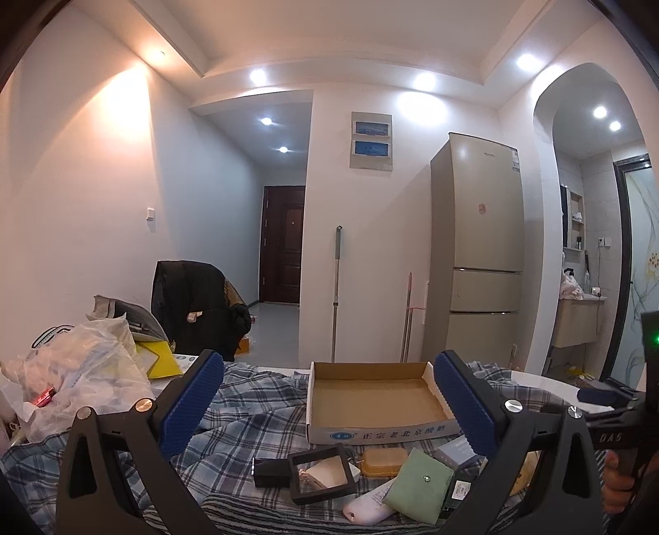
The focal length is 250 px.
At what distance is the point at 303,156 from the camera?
3562mm

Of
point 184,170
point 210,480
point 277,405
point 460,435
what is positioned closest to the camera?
point 210,480

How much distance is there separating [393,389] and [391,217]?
150.1 centimetres

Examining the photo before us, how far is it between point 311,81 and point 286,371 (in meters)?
2.20

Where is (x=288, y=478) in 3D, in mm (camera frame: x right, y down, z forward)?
(-44, 217, 208)

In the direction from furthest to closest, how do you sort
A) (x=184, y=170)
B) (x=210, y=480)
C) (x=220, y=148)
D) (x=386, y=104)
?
1. (x=220, y=148)
2. (x=184, y=170)
3. (x=386, y=104)
4. (x=210, y=480)

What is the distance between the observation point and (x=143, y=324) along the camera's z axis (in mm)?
500

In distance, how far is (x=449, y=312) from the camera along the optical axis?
131.8 centimetres

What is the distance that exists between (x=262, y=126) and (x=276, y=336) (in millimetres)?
2480

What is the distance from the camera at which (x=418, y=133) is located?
1677 mm

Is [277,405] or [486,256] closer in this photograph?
[277,405]

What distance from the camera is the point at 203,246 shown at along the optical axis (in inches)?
101.54

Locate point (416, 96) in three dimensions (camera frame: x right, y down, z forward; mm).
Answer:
(736, -1539, 1642)

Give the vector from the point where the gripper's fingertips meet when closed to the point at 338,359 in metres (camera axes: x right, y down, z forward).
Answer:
(0.070, 0.577, 1.712)

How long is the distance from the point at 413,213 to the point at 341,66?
130.9 cm

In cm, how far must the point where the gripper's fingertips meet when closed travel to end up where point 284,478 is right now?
20.4

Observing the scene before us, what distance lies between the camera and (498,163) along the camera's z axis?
1.18 m

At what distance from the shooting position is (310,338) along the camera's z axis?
185.8 centimetres

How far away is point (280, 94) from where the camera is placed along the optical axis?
69.32 inches

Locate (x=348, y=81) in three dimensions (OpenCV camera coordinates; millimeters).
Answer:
(157, -1649, 1654)

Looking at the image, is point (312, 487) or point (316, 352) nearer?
point (312, 487)

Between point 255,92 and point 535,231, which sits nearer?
point 535,231

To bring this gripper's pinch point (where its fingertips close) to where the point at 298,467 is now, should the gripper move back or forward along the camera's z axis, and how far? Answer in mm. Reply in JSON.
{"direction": "forward", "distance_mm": 117}

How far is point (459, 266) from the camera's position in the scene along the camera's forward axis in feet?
4.18

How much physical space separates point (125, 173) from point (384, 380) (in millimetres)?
1993

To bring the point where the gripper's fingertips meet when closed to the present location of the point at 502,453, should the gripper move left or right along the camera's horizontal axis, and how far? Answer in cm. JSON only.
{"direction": "right", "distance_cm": 4.6}

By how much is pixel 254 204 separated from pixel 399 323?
326.1 centimetres
